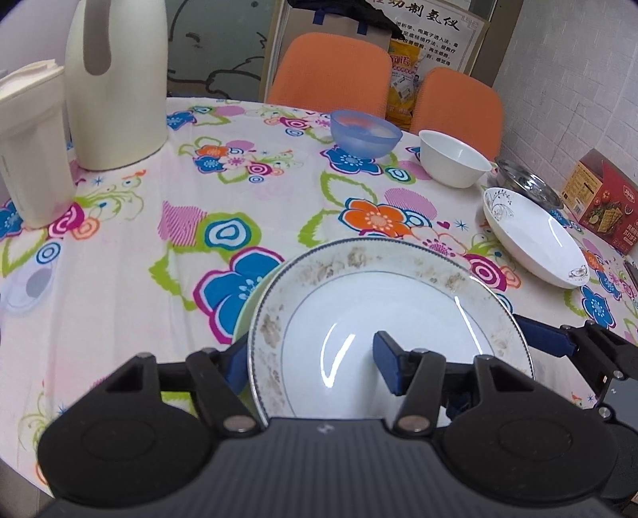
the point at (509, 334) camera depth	15.8 cm.
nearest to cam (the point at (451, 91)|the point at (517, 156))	The point at (451, 91).
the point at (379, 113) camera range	80.3 cm.
